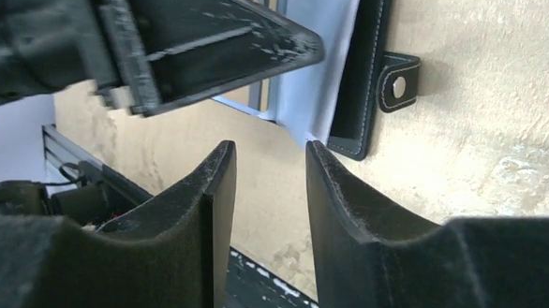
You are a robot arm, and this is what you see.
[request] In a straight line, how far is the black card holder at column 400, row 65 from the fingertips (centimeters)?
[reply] From the end effector fingertips to the black card holder it is 8.0 cm.
